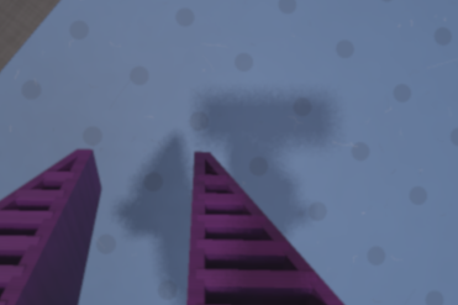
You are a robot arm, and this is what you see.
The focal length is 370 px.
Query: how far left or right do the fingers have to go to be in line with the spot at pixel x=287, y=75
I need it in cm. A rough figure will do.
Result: 6 centimetres to the right, more or less.
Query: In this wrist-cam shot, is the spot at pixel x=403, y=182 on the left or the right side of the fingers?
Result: Right, as far as I can tell.
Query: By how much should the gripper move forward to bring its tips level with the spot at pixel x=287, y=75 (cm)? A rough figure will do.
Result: About 11 centimetres, forward only.
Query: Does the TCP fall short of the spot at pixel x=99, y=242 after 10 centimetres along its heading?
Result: no
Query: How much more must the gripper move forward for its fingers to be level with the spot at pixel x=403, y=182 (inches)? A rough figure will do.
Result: Around 3 inches to go.
